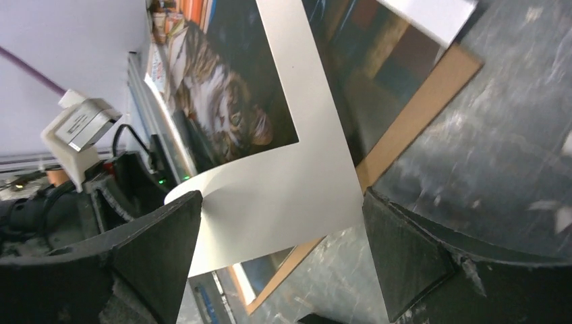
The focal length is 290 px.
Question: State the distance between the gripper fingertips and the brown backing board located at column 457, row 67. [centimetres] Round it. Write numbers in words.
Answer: Ten centimetres.

